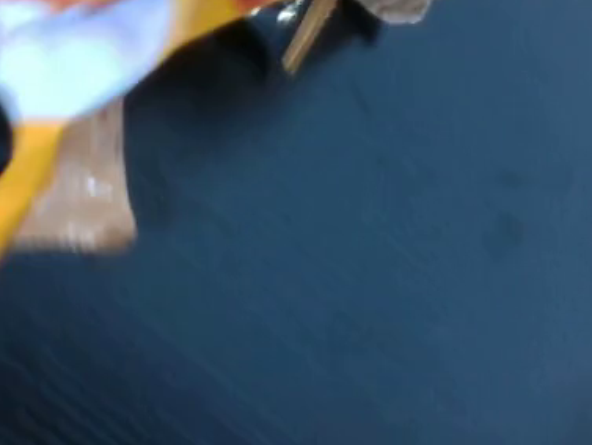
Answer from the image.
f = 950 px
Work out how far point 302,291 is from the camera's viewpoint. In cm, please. 29.1
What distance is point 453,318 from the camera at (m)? 0.317
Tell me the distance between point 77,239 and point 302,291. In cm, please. 7.2
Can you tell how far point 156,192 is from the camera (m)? 0.275
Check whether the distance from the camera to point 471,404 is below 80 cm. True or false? true
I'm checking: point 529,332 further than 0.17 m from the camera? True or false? true
